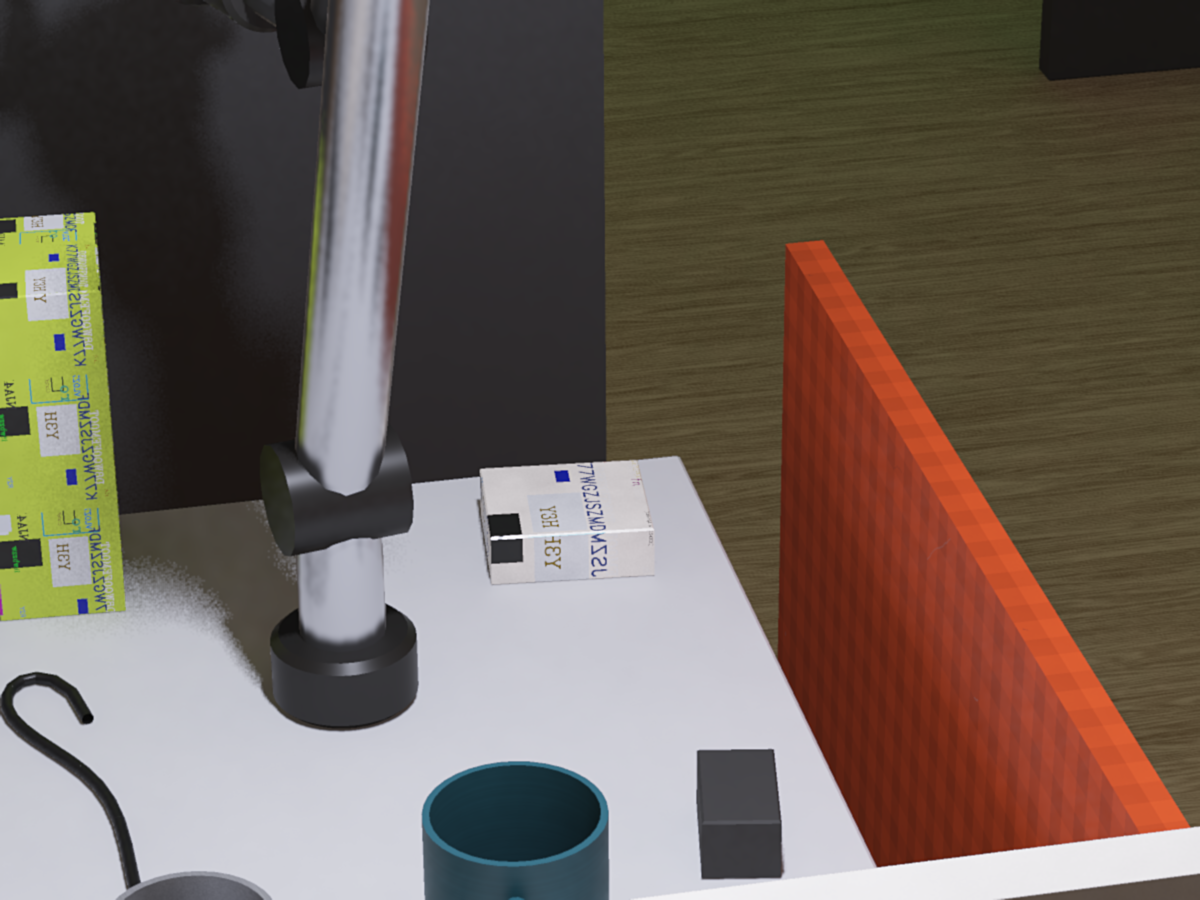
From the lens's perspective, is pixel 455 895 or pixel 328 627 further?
pixel 328 627

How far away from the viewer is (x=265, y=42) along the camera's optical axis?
1971mm

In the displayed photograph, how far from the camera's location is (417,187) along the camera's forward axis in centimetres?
203.1

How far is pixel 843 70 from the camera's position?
4307mm

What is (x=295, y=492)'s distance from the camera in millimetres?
1580

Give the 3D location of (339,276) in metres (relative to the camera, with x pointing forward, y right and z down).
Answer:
(1.495, -0.109, -0.073)

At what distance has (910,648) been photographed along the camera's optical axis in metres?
1.673

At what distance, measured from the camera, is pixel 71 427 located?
168.0 cm

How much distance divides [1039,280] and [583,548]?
210.7 centimetres

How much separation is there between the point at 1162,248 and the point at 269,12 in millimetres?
2338

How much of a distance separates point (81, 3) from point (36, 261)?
304mm

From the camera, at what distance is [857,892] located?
0.924 meters

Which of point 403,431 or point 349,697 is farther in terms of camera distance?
point 403,431

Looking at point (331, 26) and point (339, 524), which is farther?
point (339, 524)

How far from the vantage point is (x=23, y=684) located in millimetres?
1667

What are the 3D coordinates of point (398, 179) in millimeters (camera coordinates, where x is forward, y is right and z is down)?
(1463, -83, -111)

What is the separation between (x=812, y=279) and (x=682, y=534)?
0.474ft

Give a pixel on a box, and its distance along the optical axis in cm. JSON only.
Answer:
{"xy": [566, 522], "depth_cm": 175.1}
